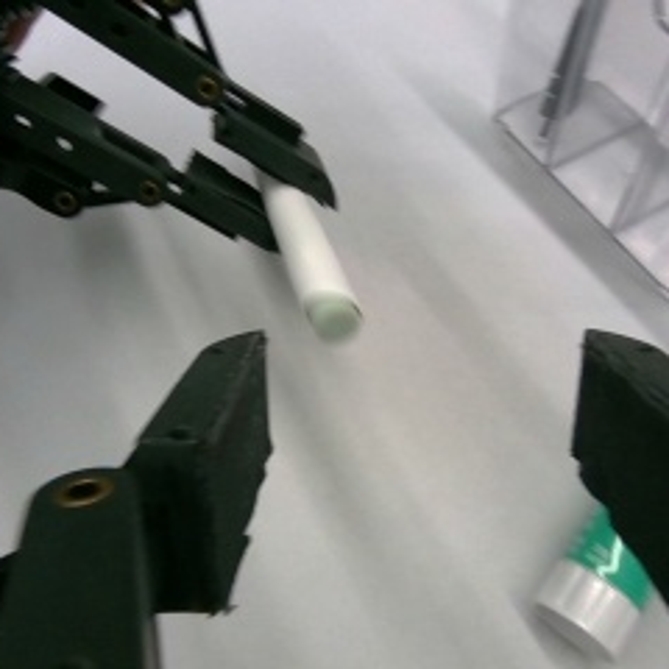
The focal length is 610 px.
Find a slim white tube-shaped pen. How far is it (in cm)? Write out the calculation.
Pixel: (319, 282)
Edges: (286, 262), (326, 243)
Apparent size = √((326 - 286)² + (262 - 243)²) = 44 px
Physical size ≈ 1.2 cm
Depth = focal length × physical size / apparent size = 610 × 1.2 / 44 = 16.6 cm
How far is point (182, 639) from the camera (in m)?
0.181
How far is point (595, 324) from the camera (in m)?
0.227
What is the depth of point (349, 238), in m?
0.252
